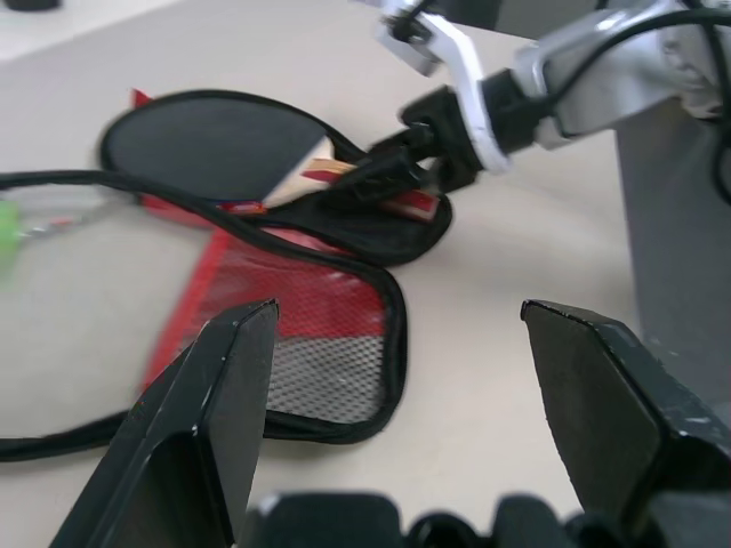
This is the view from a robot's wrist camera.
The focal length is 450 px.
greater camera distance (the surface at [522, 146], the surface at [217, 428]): surface at [522, 146]
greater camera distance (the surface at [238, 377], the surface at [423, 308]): surface at [423, 308]
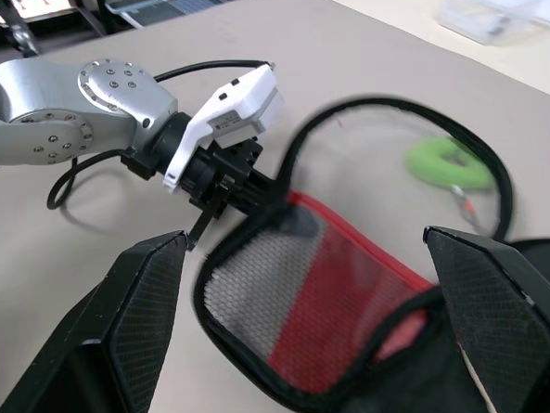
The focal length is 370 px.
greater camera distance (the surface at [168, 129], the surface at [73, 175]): surface at [73, 175]
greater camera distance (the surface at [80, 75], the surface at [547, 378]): surface at [80, 75]
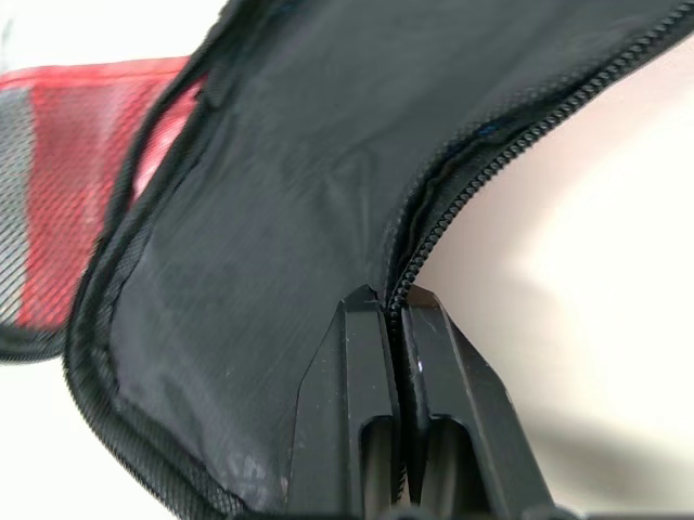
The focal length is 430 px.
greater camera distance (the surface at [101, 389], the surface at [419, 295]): surface at [101, 389]
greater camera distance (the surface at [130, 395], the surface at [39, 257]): surface at [39, 257]
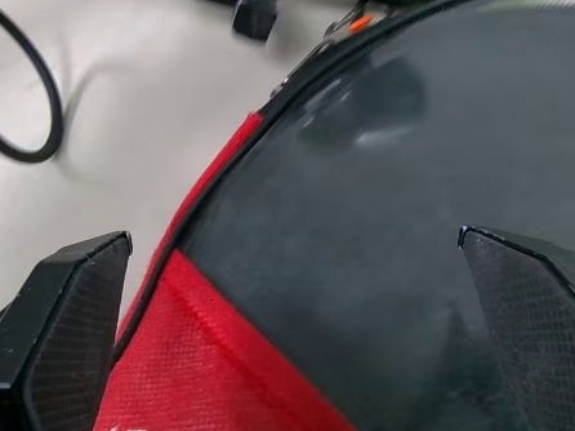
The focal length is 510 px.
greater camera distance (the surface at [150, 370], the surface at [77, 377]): surface at [150, 370]
